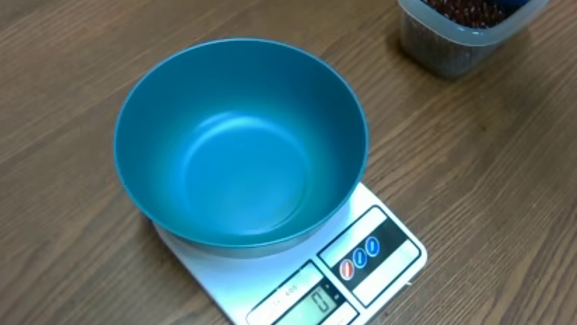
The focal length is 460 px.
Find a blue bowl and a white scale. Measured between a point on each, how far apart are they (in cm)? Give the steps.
Blue bowl: at (242, 130), depth ≈ 37.5 cm
White scale: at (299, 297), depth ≈ 33.8 cm
Difference in the image plane ≈ 13.8 cm
Depth difference = 37.5 - 33.8 = 3.7 cm
Straight-line distance = √(difference in the image plane² + depth difference²) = √(13.8² + 3.7²) = 14.3 cm
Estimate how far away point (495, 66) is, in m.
0.484
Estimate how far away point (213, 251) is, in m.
0.281
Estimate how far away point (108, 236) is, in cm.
37.2
